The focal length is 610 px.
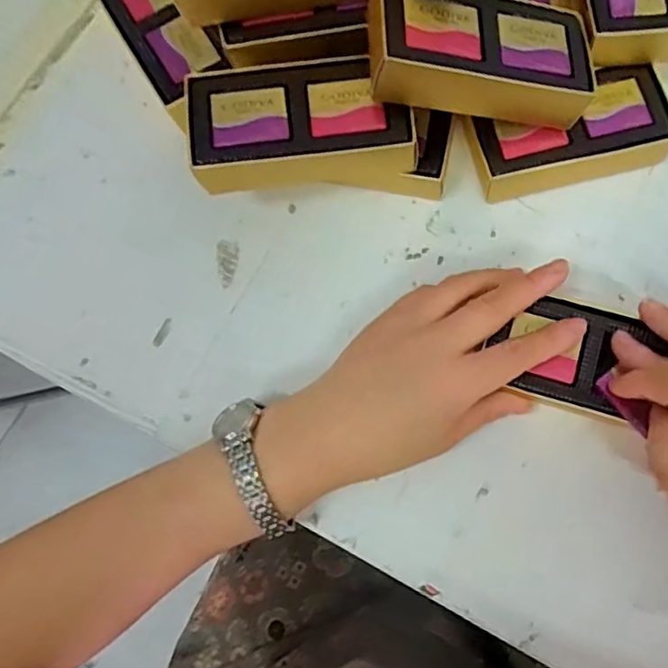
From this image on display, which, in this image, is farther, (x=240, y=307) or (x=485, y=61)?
(x=240, y=307)

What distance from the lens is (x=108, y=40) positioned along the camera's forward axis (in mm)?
425

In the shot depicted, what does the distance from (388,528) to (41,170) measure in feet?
0.988

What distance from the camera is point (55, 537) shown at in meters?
0.319

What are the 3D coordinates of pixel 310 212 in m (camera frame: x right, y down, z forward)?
(-0.011, -0.073, 0.376)

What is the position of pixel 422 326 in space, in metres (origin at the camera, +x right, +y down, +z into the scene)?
(0.046, -0.004, 0.307)

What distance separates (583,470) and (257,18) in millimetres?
300

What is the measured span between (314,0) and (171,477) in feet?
0.840

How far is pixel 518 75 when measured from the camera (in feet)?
0.981

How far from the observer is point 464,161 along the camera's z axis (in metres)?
0.366

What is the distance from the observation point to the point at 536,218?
1.163 ft

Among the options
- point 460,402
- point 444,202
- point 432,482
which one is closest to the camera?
point 460,402

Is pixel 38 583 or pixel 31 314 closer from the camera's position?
pixel 38 583

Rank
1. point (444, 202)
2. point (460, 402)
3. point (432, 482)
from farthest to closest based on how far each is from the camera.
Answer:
1. point (444, 202)
2. point (432, 482)
3. point (460, 402)

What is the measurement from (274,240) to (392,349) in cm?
11.1

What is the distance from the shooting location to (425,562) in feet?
1.057

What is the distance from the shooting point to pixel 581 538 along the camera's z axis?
31.5cm

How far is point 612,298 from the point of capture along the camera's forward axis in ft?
1.102

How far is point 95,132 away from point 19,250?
8.4cm

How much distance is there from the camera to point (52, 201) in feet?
1.348

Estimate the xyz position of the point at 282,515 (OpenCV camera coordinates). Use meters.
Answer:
(-0.023, 0.090, 0.314)

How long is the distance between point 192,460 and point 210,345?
72 millimetres

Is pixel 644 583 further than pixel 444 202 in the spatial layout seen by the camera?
No
